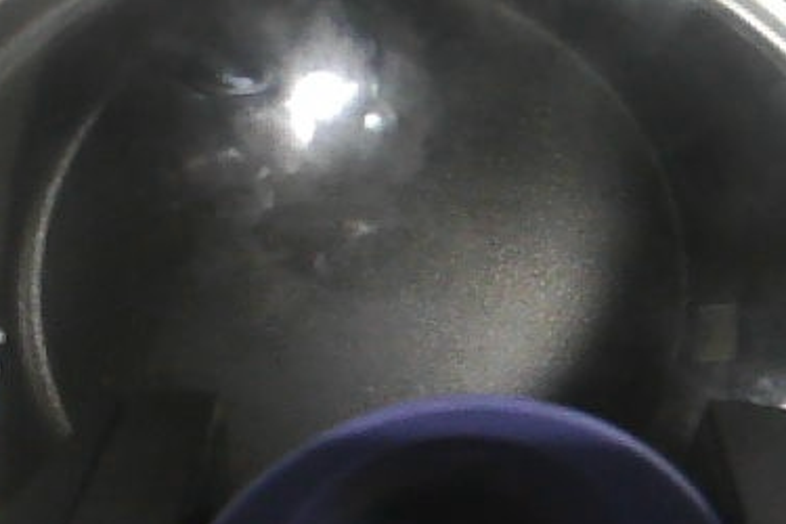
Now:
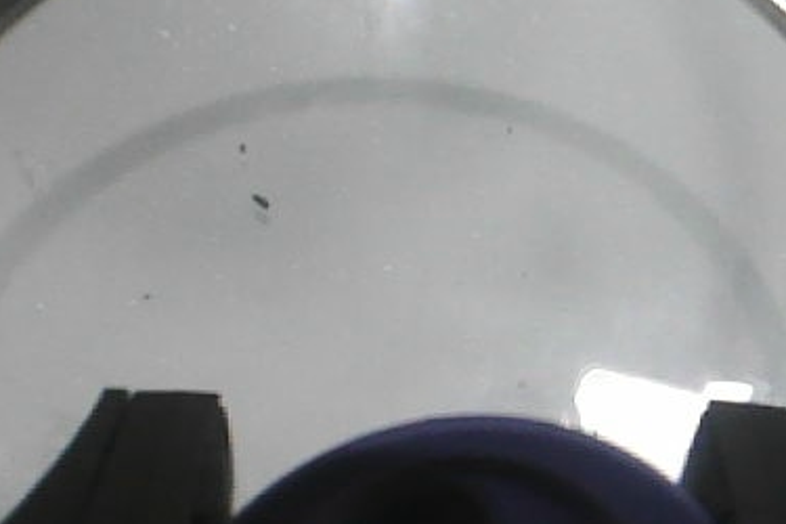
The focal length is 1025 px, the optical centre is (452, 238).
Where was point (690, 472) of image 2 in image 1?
on the gripper
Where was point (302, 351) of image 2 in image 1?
out of view
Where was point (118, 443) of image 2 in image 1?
on the gripper
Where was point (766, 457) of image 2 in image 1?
on the gripper
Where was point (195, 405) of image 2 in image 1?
on the gripper
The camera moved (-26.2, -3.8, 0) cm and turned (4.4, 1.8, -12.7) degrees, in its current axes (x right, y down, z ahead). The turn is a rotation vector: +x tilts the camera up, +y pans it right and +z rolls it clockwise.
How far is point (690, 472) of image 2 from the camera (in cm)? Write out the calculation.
Match in image 1: it moves with the camera, so can't triangulate
Depth ≈ 10.8 cm
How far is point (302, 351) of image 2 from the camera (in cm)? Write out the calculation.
Match in image 1: out of view, so can't triangulate
Depth ≈ 19.5 cm
